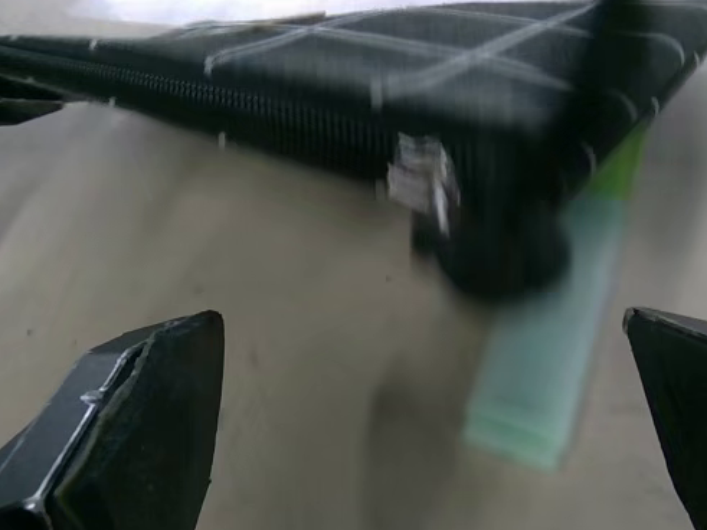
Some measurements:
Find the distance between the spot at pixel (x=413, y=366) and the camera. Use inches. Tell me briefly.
The spot at pixel (x=413, y=366) is at a depth of 5.9 in.
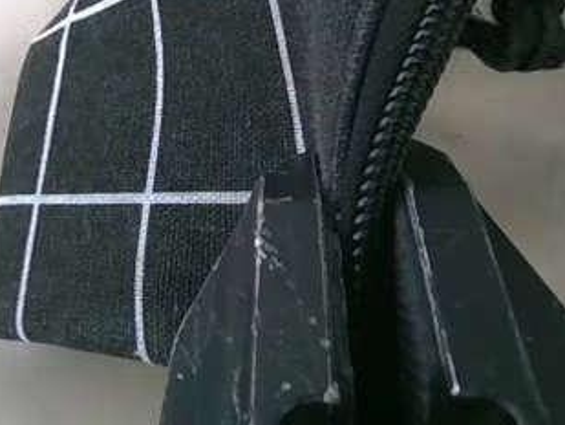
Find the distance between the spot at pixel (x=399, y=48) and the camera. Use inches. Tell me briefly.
The spot at pixel (x=399, y=48) is at a depth of 3.0 in.
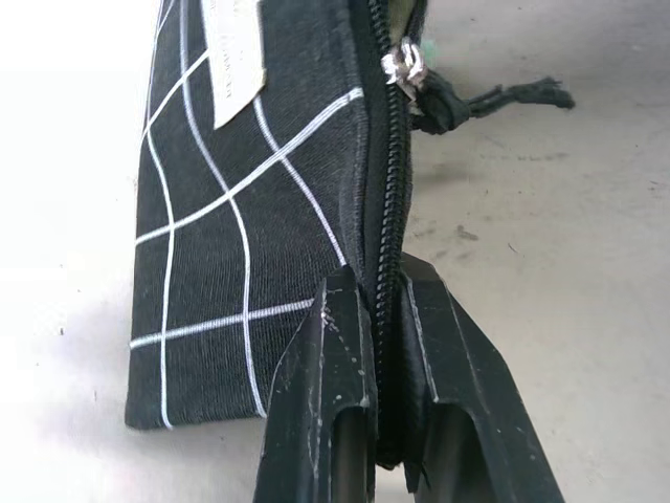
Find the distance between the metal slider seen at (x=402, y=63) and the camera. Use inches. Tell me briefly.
The metal slider seen at (x=402, y=63) is at a depth of 3.1 in.
